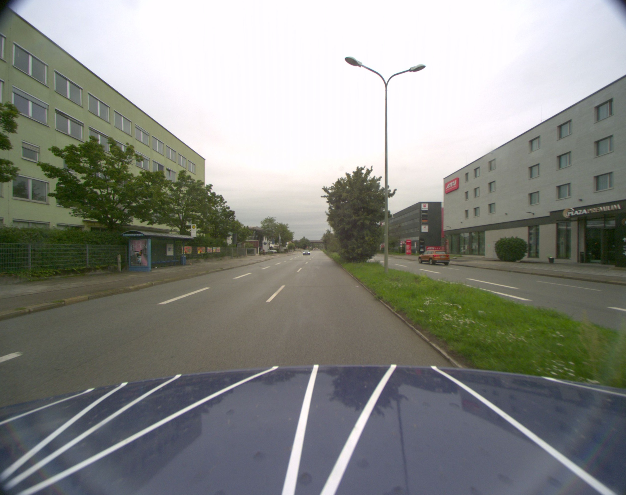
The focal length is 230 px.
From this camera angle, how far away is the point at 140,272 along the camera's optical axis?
15.2 meters

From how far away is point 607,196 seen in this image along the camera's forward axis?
763 inches

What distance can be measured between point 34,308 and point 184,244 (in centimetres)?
1487

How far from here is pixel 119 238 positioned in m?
15.5

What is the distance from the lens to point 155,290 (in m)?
10.2

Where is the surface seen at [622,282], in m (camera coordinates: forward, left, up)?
(10.86, -15.04, -1.73)

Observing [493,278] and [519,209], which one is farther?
[519,209]

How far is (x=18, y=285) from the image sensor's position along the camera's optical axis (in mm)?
9942

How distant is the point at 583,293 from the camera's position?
8865 mm

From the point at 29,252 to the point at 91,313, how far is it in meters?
7.48

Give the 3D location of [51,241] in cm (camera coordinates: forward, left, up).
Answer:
(1145, 1281, 27)

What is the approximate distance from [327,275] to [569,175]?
2744 centimetres

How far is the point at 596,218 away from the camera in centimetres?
2011

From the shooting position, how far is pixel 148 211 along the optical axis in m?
16.3

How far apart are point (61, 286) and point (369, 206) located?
60.8 ft

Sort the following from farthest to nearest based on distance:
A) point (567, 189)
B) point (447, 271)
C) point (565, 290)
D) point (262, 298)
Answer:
point (567, 189), point (447, 271), point (565, 290), point (262, 298)

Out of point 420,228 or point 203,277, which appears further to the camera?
point 420,228

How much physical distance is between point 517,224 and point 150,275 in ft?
127

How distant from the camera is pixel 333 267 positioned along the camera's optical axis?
19.1 meters

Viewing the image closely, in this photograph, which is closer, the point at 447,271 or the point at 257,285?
the point at 257,285

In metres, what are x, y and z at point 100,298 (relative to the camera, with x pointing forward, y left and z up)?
(8.44, 7.69, -1.86)

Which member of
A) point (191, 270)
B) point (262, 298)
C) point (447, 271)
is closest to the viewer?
point (262, 298)

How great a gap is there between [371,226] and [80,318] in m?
17.8
